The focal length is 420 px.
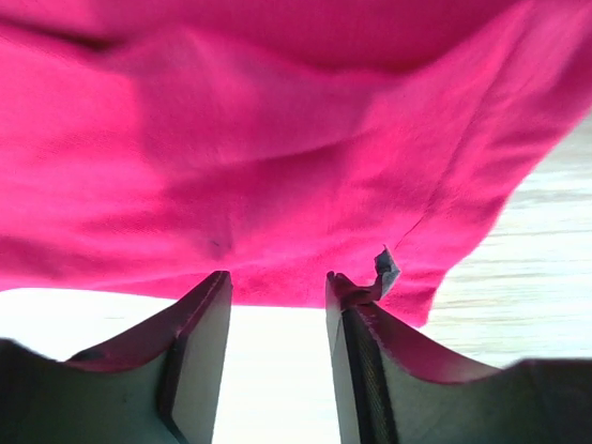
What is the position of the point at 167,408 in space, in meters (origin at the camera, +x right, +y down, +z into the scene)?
(-0.023, 0.033, 0.073)

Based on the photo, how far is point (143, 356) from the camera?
0.07 meters

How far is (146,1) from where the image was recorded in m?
0.10

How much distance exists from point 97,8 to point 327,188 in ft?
0.27

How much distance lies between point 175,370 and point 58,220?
4.12 inches

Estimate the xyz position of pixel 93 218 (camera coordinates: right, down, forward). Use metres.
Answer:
(-0.075, -0.001, 0.152)

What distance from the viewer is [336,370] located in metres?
0.13

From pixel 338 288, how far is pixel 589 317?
0.16 metres

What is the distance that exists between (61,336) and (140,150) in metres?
0.14

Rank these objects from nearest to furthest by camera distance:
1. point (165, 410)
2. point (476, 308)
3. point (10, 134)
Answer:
1. point (165, 410)
2. point (10, 134)
3. point (476, 308)

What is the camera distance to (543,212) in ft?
0.52

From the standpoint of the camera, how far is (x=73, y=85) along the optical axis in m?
0.12

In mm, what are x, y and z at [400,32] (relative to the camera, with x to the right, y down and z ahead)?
(27, -49, 108)

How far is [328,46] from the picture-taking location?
0.11 meters

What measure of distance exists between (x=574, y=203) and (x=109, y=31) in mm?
163

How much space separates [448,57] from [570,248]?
0.11 meters

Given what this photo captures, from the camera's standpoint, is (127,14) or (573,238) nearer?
(127,14)

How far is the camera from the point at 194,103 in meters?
0.12

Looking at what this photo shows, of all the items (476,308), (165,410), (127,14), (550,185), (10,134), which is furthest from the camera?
(476,308)

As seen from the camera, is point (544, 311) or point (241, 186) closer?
point (241, 186)

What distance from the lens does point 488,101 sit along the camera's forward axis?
12.1 centimetres

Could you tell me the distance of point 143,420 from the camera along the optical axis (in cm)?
6.1

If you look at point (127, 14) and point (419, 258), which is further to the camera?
point (419, 258)
